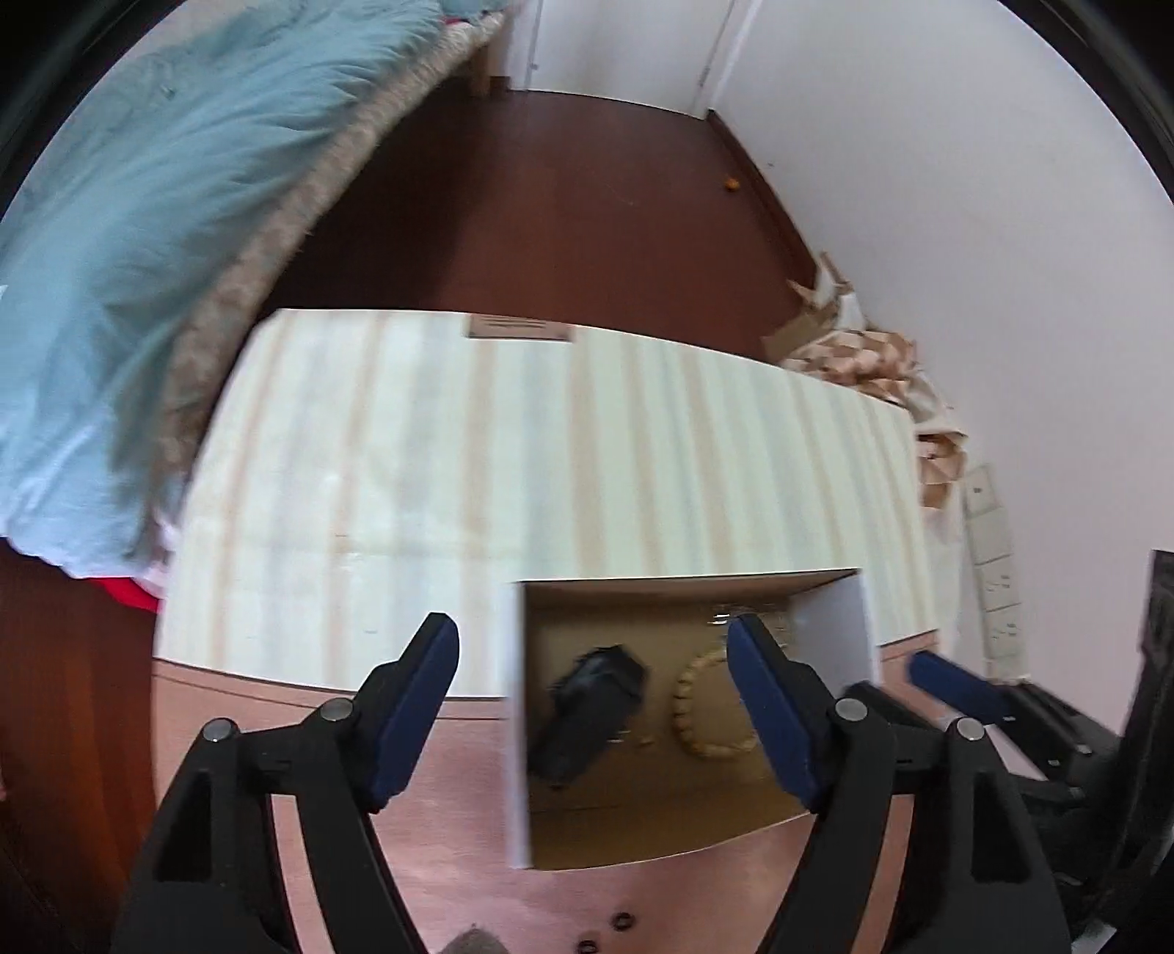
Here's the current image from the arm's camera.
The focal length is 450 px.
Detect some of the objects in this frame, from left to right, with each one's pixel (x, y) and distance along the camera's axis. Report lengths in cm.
striped cloth: [359, 475]; 24.5 cm
black plastic object: [595, 701]; 16.9 cm
open cardboard box: [647, 797]; 20.9 cm
brown checkered bag: [880, 365]; 62.3 cm

